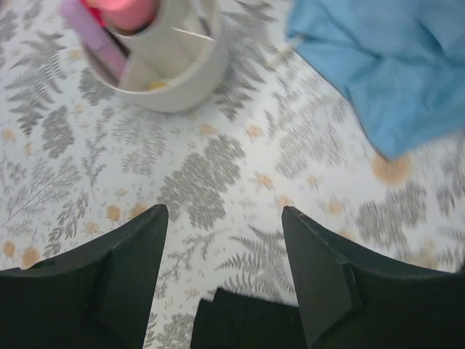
TCP-closest the black cloth located at 235,321 or the white round organiser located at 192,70	white round organiser
